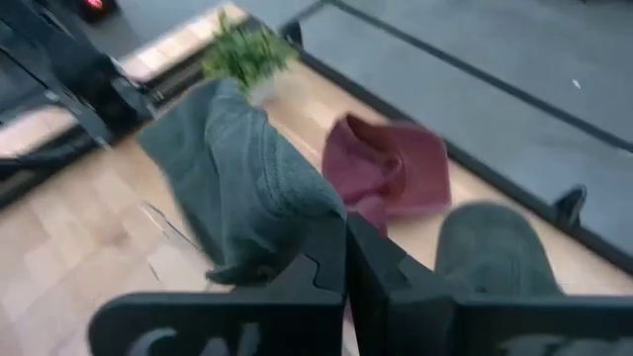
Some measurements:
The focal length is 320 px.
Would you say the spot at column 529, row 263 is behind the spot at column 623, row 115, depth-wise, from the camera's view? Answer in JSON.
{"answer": false}
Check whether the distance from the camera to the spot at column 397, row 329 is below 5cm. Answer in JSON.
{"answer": false}
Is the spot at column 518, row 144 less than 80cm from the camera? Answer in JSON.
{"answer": false}
